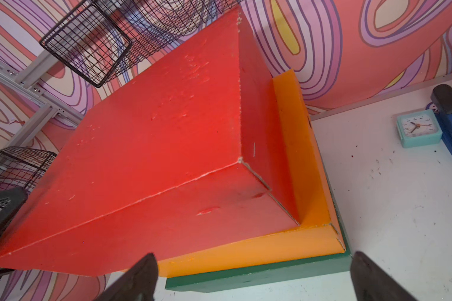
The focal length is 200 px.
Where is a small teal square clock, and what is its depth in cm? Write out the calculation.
Pixel: (418, 125)
Opposite edges: (415, 112), (423, 145)
Size in pixels = sqrt((423 - 415)^2 + (145 - 112)^2) = 34 px
Actual size ≈ 6.8 cm
Depth = focal length * actual size / size in pixels = 200 * 6.8 / 34 = 40.0 cm
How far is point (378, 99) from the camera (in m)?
0.518
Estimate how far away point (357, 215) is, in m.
0.395
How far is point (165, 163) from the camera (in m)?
0.158
